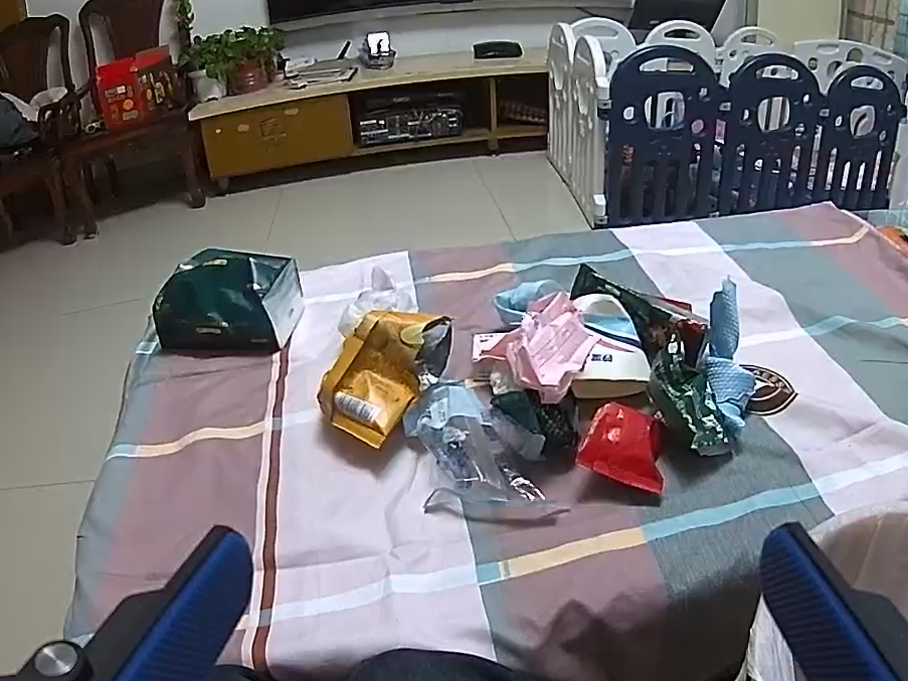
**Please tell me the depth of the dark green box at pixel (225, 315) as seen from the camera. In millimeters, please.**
603 mm

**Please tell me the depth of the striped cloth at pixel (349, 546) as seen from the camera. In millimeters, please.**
422 mm

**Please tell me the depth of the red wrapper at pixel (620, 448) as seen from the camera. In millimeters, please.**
454 mm

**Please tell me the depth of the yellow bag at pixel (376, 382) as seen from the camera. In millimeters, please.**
501 mm

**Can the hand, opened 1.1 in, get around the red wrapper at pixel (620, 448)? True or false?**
false

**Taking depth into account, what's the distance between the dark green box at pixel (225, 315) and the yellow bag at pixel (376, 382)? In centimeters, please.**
22.3 cm

